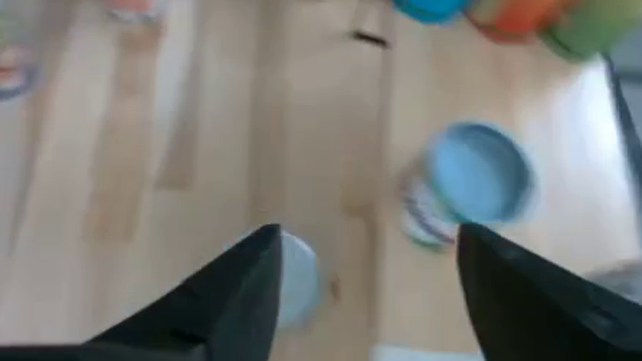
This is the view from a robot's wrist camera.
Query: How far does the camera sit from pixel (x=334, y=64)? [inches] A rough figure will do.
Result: 20
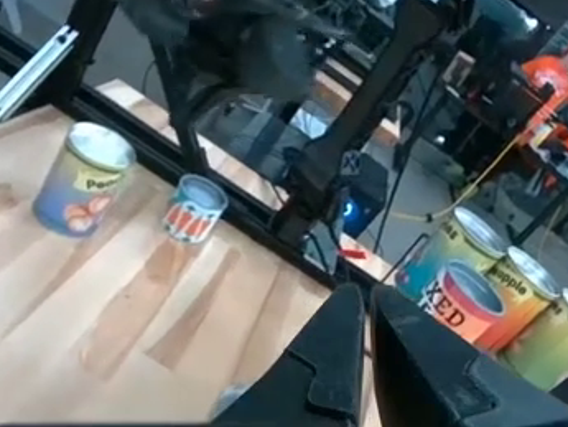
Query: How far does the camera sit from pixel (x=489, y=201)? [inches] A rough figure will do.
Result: 176
